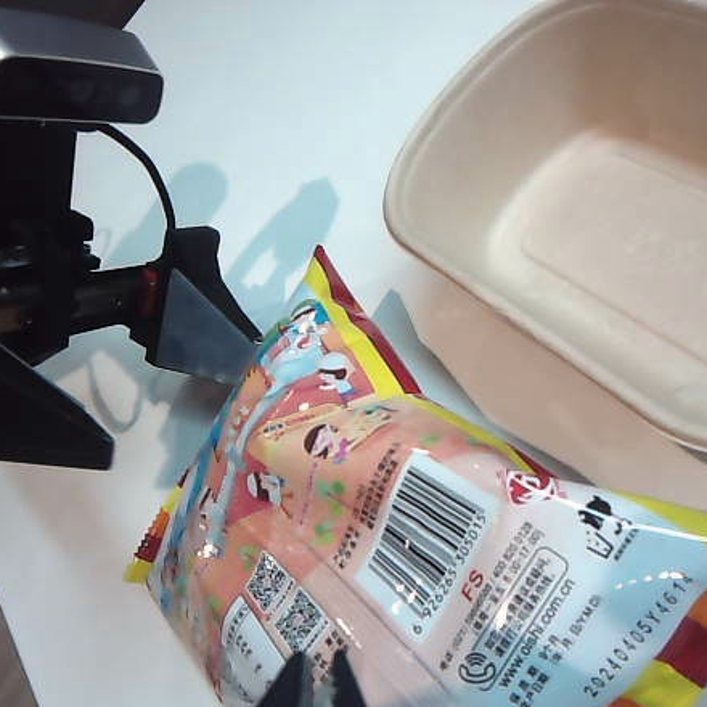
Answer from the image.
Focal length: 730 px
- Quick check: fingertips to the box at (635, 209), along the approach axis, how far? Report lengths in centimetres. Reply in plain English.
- The fingertips would draw level with the box at (635, 209) after a forward move of 18.6 centimetres.
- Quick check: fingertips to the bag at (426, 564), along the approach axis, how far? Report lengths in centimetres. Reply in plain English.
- The fingertips would draw level with the bag at (426, 564) after a forward move of 5.5 centimetres.
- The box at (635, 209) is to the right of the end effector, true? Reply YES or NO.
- YES.
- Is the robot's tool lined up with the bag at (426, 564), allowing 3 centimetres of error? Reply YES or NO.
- NO.
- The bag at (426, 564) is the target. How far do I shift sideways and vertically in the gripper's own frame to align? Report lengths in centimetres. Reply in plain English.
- The alignment correction needed for the bag at (426, 564) in the gripper frame is 1.6 centimetres to the right and 3.7 centimetres down.
